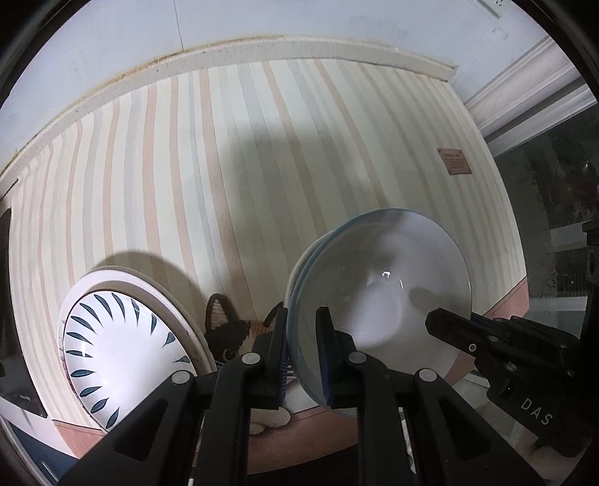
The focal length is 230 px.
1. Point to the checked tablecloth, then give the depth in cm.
not in this picture
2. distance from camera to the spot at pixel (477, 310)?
about 30.4cm
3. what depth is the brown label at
about 32.7cm
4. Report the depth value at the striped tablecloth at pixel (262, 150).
about 26.5cm
